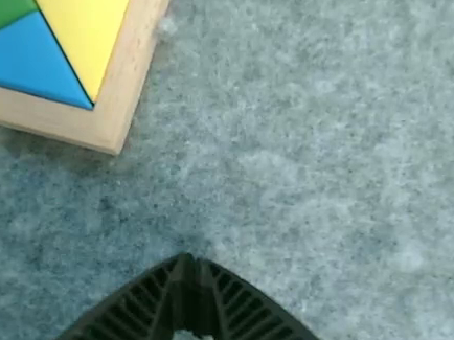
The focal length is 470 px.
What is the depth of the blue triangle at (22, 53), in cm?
13.5
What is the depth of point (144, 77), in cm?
13.7
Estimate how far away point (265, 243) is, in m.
0.133
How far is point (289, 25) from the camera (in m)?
0.144
